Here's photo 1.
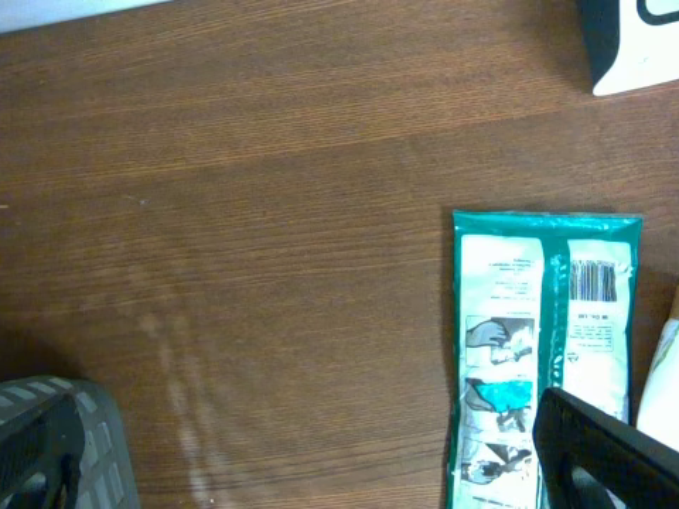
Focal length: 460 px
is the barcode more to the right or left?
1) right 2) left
1
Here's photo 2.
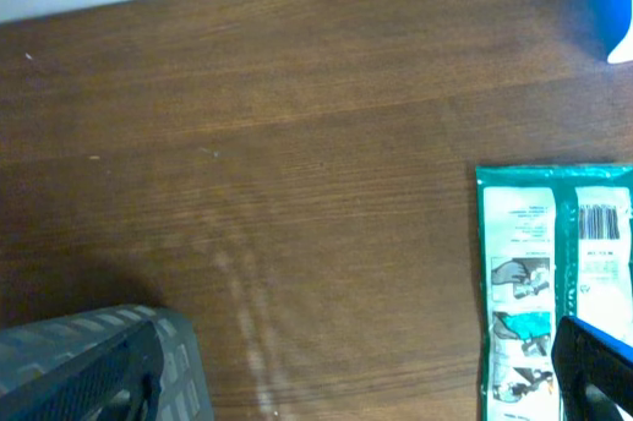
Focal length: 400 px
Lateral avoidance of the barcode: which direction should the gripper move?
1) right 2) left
2
